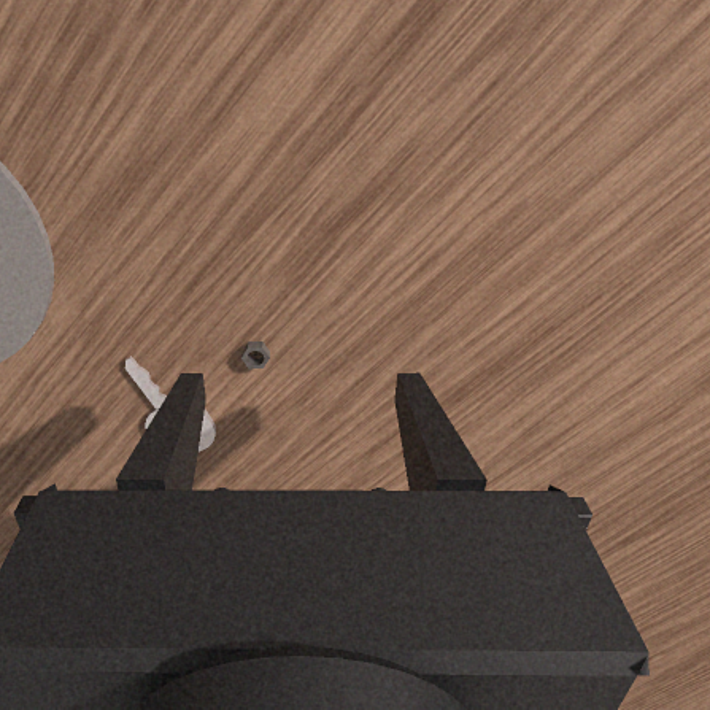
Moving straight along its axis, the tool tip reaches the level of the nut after 3.6 cm.
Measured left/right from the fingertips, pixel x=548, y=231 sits 8.8 cm to the right.
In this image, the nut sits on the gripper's left.
